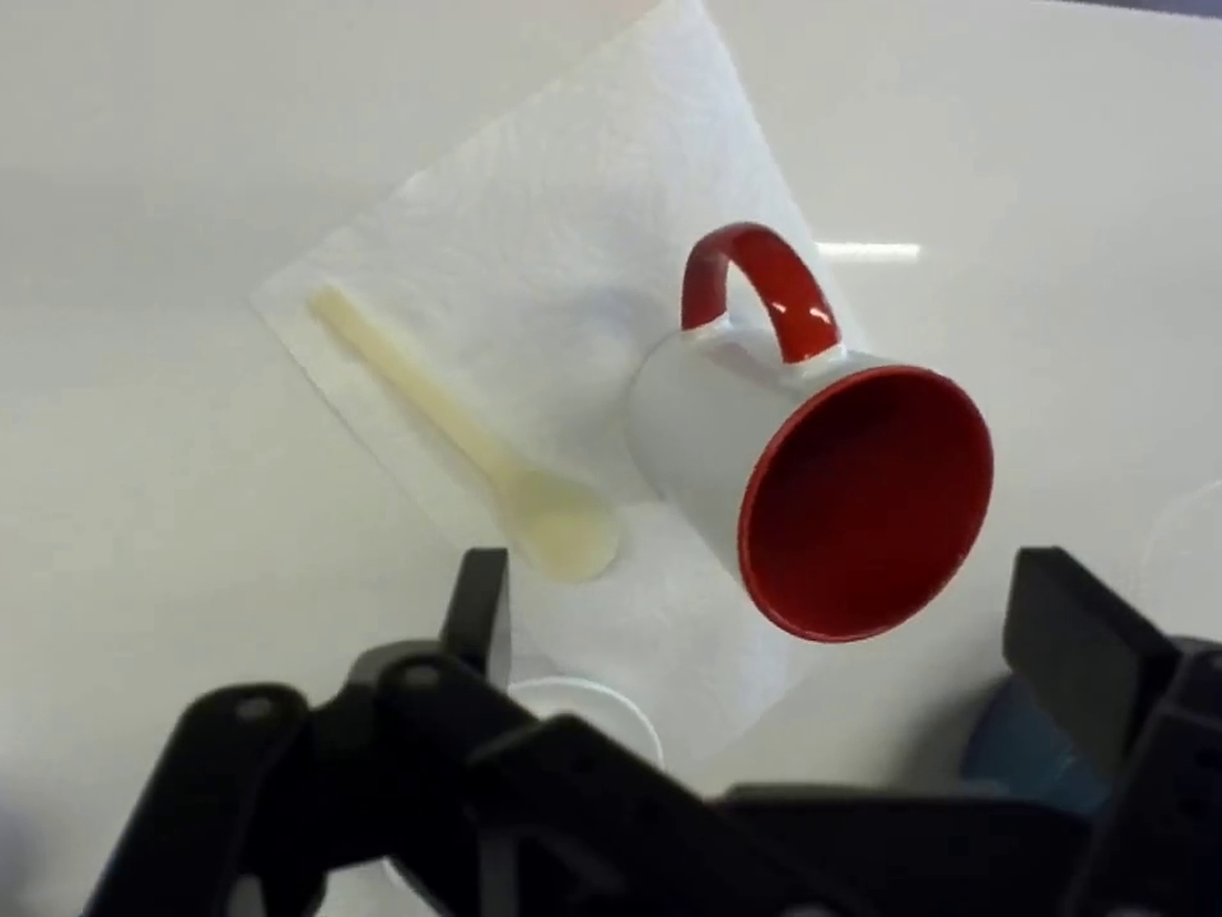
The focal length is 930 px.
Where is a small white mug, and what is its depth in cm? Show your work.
Pixel: (872, 456)
Edge pixels: (668, 339), (951, 576)
Size in the image = sqrt((951 - 668)^2 + (576 - 339)^2) = 369 px
Real size: about 12.7 cm
Depth = focal length * real size / size in the image = 930 * 12.7 / 369 = 32.0 cm
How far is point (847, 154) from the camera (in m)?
0.35
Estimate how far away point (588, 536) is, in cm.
36.6
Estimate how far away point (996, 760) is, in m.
0.47
